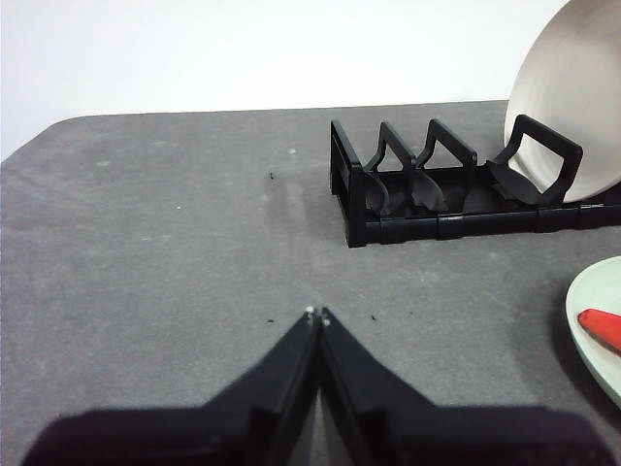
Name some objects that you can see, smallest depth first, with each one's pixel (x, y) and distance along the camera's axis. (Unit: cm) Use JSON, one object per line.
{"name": "white plate", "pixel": [599, 285], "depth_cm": 30.8}
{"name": "black dish rack", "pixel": [392, 198], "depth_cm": 42.9}
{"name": "white plate", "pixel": [569, 81], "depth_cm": 44.7}

